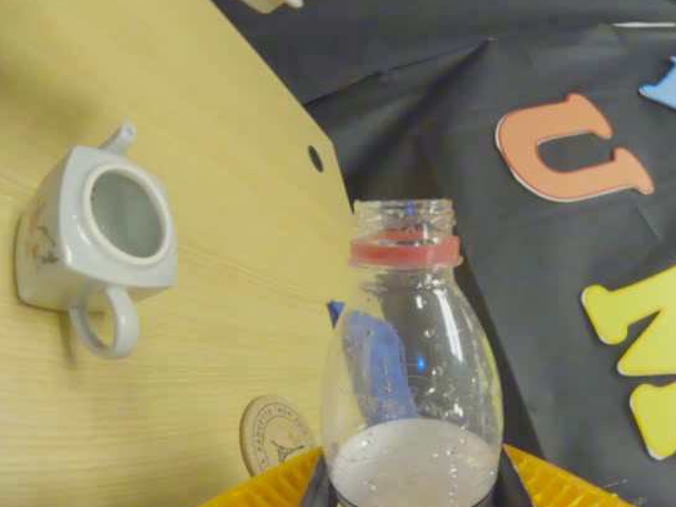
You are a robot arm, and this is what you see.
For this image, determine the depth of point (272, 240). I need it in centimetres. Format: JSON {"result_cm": 47.4}
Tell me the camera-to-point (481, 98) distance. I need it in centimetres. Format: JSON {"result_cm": 90.2}
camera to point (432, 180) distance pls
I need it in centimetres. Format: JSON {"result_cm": 82.6}
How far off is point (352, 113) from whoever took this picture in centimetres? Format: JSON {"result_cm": 101.7}
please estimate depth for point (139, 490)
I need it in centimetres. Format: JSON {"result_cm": 16.6}
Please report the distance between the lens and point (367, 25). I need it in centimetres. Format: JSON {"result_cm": 96.0}
